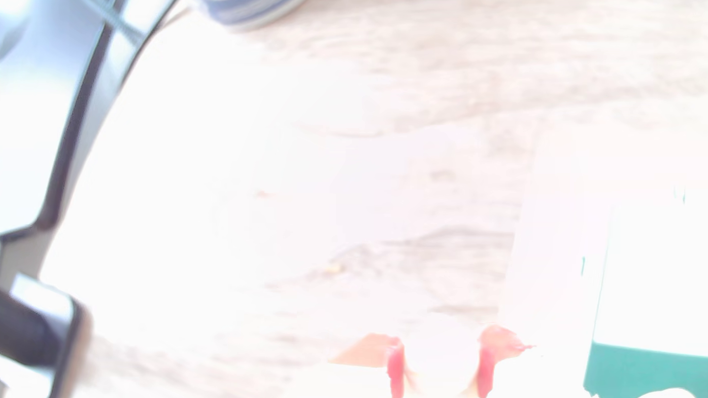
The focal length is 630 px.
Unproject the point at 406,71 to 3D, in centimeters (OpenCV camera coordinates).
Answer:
(1.7, -4.3, 20.5)

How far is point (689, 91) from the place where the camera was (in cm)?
16.4

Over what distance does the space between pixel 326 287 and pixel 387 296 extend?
0.02 m

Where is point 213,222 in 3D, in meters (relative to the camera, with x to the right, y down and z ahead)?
(-0.047, 0.007, 0.204)

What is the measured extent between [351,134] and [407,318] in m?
0.07

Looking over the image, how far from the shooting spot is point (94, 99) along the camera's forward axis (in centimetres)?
26.8

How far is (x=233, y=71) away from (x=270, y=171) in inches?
2.20

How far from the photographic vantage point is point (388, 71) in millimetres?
208

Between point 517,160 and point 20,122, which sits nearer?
point 517,160

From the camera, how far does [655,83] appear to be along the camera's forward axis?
0.17 meters

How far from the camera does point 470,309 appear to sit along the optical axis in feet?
0.52

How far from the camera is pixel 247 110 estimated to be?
22.3 cm

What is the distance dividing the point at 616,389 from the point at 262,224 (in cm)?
11.7

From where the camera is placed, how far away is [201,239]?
202 mm

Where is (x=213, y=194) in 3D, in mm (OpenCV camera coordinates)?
(-48, -2, 210)

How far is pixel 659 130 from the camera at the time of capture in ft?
0.53

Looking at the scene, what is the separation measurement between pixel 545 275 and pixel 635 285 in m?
0.02

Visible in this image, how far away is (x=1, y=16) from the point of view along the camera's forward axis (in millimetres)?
374

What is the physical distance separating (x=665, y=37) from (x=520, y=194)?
7.6 centimetres

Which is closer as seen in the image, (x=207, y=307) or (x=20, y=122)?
(x=207, y=307)

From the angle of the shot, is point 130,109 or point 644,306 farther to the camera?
point 130,109
